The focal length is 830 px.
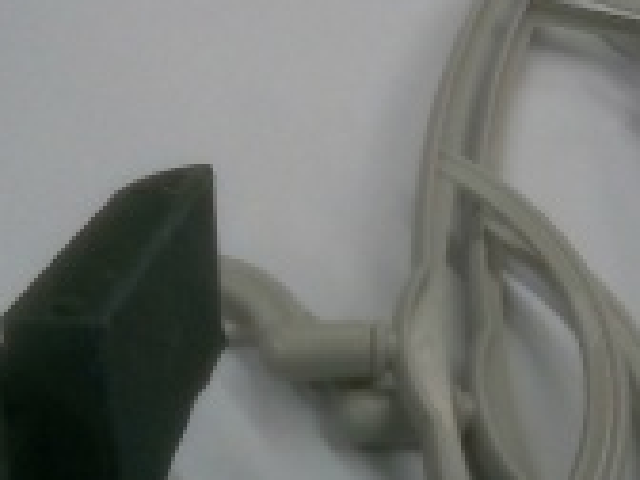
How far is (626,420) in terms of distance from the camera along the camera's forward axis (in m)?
0.184

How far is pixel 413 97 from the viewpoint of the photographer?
0.267 meters

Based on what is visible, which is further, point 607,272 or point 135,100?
point 135,100

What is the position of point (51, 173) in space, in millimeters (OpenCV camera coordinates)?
(-73, -19, 234)

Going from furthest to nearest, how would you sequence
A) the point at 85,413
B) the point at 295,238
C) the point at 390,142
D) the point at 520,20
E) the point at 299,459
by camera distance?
the point at 520,20 → the point at 390,142 → the point at 295,238 → the point at 299,459 → the point at 85,413

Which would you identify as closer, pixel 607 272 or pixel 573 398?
pixel 573 398

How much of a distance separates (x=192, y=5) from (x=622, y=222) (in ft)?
0.530

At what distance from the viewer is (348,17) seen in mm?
291

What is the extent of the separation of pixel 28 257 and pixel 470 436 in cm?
11.8

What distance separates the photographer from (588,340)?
19.6 centimetres

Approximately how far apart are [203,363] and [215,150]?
157 millimetres

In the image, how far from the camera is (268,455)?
0.188 meters

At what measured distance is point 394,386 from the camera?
18.6 centimetres

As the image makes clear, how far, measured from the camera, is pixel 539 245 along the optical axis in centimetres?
20.9

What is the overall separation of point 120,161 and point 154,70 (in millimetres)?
41

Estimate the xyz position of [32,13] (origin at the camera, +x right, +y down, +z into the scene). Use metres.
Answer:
(-0.094, -0.075, 0.277)

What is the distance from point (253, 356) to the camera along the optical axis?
20.3 cm

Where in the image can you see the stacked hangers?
(504,280)
